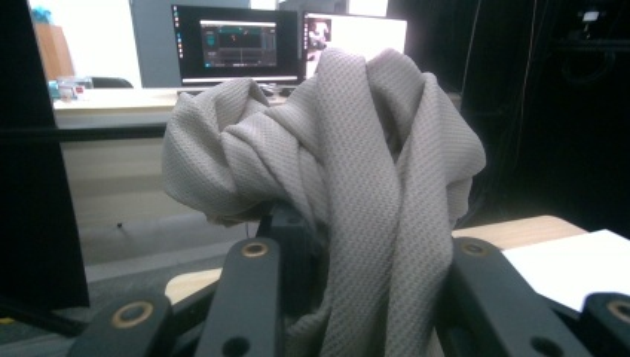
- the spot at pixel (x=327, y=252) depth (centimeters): 8.7
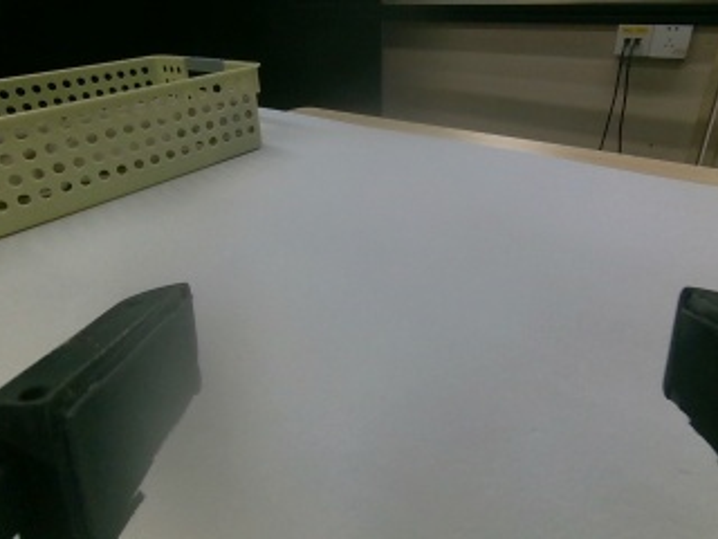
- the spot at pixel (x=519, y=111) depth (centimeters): 151.8
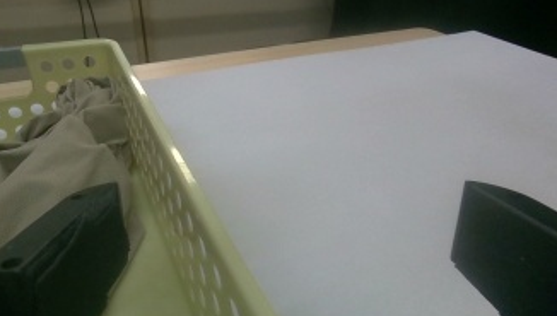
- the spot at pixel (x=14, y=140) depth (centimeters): 27.4
